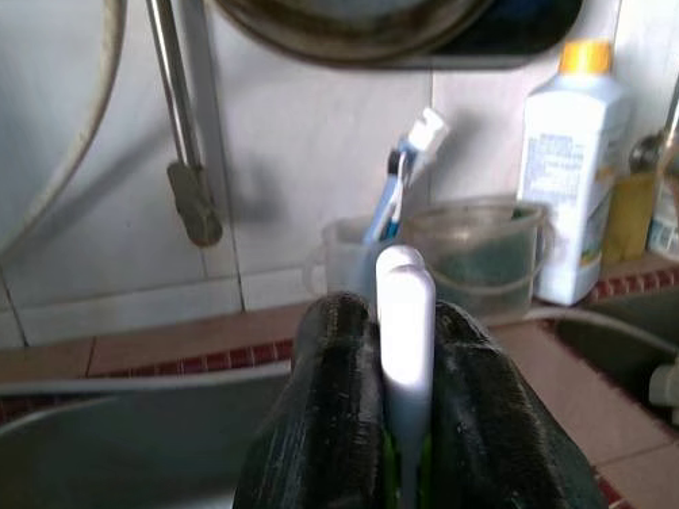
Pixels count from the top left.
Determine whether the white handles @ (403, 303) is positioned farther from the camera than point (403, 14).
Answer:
No
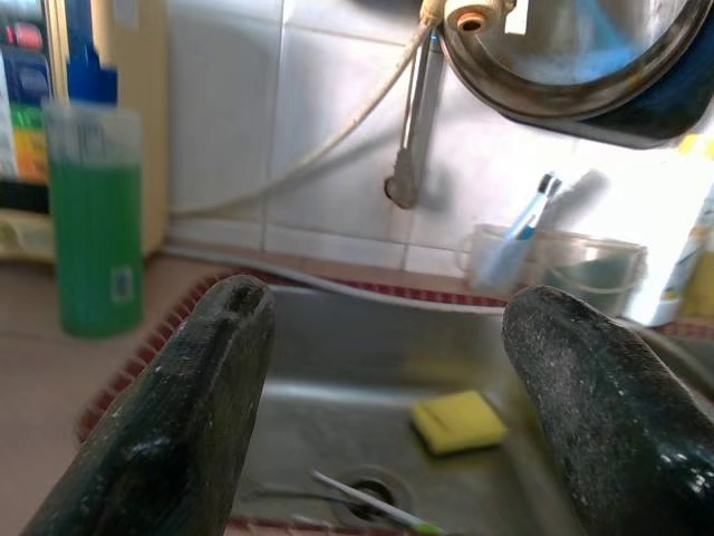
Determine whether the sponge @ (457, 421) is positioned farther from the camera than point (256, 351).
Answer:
Yes
